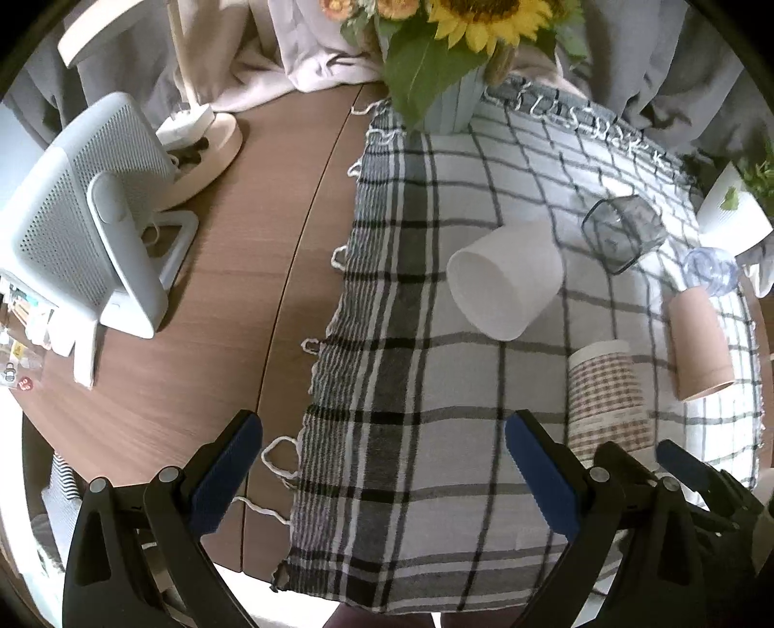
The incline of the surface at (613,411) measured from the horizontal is 37 deg.
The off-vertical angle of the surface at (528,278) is 62 deg.
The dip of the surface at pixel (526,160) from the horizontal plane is 0 deg.
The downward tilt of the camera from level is 68 deg.
